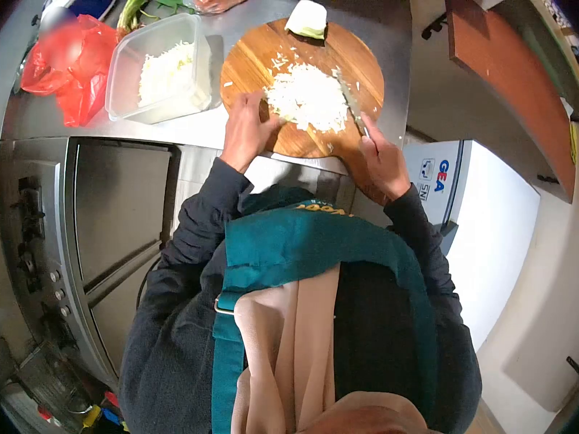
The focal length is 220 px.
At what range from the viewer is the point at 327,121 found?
1.223ft

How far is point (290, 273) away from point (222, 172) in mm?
186

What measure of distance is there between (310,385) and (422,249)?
0.926ft

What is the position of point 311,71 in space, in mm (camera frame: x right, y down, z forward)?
(43, -271, 351)

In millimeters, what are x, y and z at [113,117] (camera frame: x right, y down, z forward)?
(-316, -179, 276)

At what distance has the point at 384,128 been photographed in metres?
0.405

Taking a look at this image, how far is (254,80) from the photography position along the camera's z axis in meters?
0.354

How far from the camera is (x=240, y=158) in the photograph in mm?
297

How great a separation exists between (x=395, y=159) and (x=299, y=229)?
7.35 inches

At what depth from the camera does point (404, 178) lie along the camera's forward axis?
30.4 centimetres

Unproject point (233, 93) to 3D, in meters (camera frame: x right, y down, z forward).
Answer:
(-0.103, -0.229, 0.358)

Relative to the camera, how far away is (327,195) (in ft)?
4.065

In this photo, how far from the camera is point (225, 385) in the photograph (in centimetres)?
12.3

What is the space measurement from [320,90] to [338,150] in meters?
0.119

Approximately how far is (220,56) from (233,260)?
1.365 feet

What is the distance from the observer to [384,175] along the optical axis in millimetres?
307

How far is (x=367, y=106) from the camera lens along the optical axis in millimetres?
374
